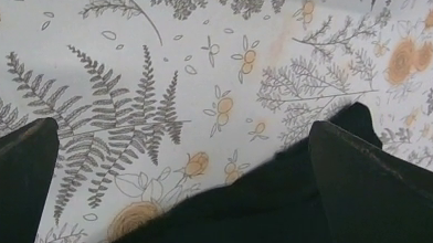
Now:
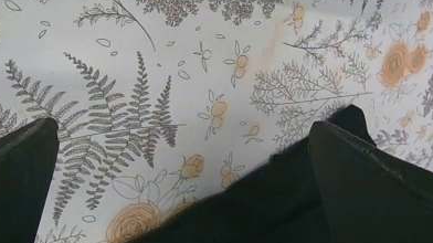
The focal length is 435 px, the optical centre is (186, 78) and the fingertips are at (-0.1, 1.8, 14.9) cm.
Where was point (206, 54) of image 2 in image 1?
[213, 49]
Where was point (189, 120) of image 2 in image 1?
[194, 116]
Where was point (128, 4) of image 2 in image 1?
out of view
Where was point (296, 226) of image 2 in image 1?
[300, 226]
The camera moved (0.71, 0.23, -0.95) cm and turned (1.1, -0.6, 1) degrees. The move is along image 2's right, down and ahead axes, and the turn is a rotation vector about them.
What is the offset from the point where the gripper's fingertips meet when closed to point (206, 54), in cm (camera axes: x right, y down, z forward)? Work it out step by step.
Same point in image 1: (213, 49)
Lens distortion: small, but the parallax is too slight for a reliable depth
Estimated depth ≈ 28.1 cm
Right of the camera = (x - centre x) * depth / focal length = (206 - 186) * 28.1 / 435 = 1.3 cm
Down from the camera = (y - centre y) * depth / focal length = (54 - 78) * 28.1 / 435 = -1.6 cm
Offset = (right, down, depth) - fingertips = (1.3, -1.6, 28.1) - (-0.1, 1.8, 14.9) = (1.4, -3.4, 13.2) cm
Between the fingers? no
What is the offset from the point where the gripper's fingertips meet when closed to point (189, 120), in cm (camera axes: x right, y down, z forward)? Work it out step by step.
Same point in image 1: (194, 116)
Lens distortion: small, but the parallax is too slight for a reliable depth
Estimated depth ≈ 28.7 cm
Right of the camera = (x - centre x) * depth / focal length = (189 - 186) * 28.7 / 435 = 0.2 cm
Down from the camera = (y - centre y) * depth / focal length = (120 - 78) * 28.7 / 435 = 2.8 cm
Offset = (right, down, depth) - fingertips = (0.2, 2.8, 28.7) - (-0.1, 1.8, 14.9) = (0.3, 1.0, 13.8) cm
Between the fingers? no
